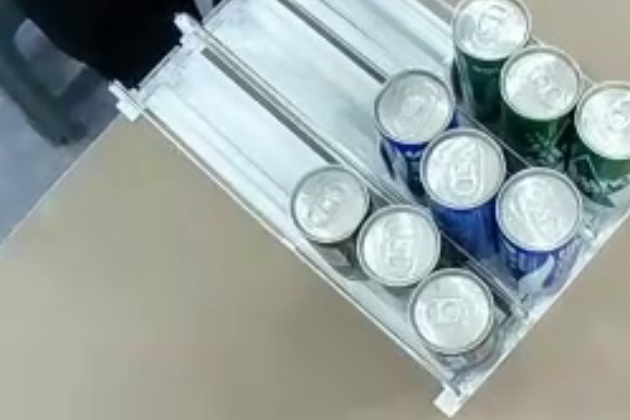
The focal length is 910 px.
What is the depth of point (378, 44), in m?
0.73
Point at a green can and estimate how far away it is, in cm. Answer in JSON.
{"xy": [542, 82], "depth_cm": 55.8}
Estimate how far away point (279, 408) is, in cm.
66.3
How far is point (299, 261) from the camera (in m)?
0.69
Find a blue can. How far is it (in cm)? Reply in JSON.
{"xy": [413, 102], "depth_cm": 56.4}
